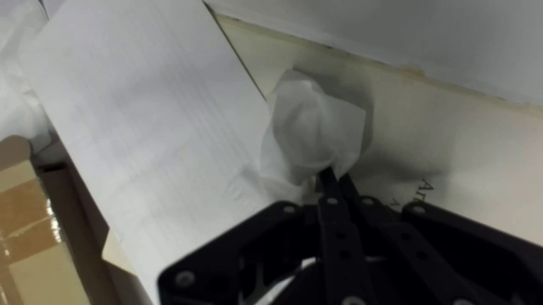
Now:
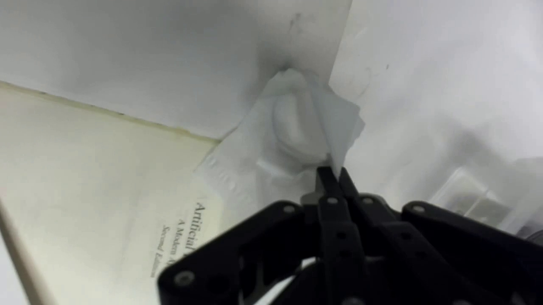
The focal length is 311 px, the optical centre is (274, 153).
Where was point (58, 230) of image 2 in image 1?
[241, 193]
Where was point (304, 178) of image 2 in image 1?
moved
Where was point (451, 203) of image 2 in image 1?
out of view
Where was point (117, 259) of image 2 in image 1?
hidden
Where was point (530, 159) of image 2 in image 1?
out of view
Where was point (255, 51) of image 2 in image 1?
out of view
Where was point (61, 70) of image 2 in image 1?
out of view
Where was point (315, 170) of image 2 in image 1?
moved
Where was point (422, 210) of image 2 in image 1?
on the gripper
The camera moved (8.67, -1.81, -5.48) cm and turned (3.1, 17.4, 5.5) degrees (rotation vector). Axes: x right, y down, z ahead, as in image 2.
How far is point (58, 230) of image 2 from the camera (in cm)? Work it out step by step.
In image 1: (241, 193)
Lens distortion: small
Without the rotation = (241, 193) rotated by (-3.1, -17.4, -5.5) degrees = (144, 222)
Parallax in x = 144 - 58 = 86 px
Pixels from centre = 144 - 274 = -130 px
Depth = (focal length * move right - pixels from centre * move ahead) / parallax = (311 * 8.67 - (-130) * (-5.48)) / 86 = (2696.37 - 712.4) / 86 = 1983.97 / 86 = 23.1 cm
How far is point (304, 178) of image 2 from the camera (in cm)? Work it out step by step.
In image 1: it moved, so can't triangulate
Estimated depth: about 17.2 cm
